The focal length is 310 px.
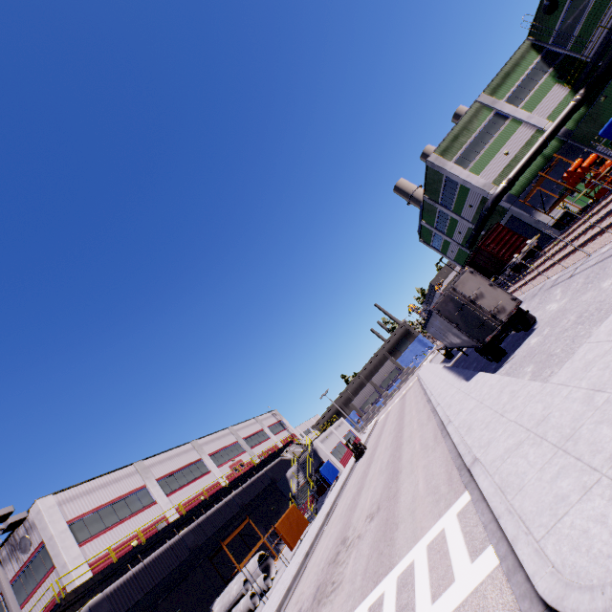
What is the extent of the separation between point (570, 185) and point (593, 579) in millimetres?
29208

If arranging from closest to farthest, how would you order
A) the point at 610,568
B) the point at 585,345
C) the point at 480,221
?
the point at 610,568 → the point at 585,345 → the point at 480,221

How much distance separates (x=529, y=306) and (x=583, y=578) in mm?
18218

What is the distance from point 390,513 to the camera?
36.8 feet

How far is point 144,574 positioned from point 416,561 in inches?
968

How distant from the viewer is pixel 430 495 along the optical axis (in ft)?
30.2

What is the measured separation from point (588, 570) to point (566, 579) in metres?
0.26

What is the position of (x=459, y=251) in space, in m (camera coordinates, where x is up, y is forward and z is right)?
(8.67, 49.12, 24.64)

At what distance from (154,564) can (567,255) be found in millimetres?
34384

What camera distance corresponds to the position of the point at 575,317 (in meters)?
10.6

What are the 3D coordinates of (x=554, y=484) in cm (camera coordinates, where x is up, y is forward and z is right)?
(-272, 466, 378)

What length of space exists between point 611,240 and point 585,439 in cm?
1163

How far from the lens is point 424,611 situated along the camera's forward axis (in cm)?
553

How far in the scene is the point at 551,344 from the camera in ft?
35.1

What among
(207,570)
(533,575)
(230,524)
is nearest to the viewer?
(533,575)

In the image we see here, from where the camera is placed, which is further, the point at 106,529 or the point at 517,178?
the point at 517,178

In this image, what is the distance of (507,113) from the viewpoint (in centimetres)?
3194

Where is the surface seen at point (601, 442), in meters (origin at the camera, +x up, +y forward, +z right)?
(-1.99, 4.46, 4.32)

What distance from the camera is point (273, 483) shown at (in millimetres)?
38219

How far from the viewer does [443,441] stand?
12258 millimetres

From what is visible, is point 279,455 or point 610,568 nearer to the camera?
point 610,568

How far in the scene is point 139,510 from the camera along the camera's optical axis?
1005 inches
